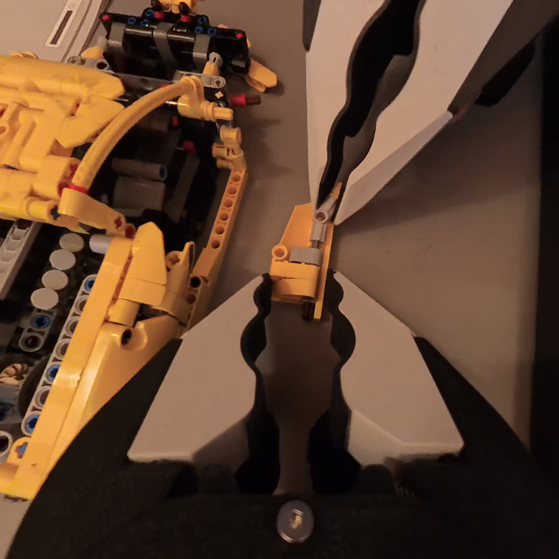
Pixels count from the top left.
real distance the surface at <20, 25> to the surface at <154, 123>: 188 mm
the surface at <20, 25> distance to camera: 242 mm
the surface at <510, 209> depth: 160 mm
